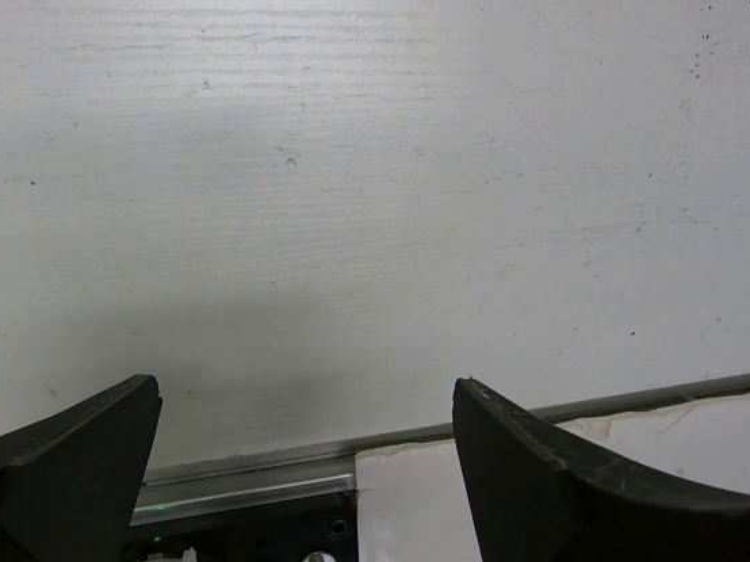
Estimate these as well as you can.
required lateral move for the metal rail seen at (249, 482):
left
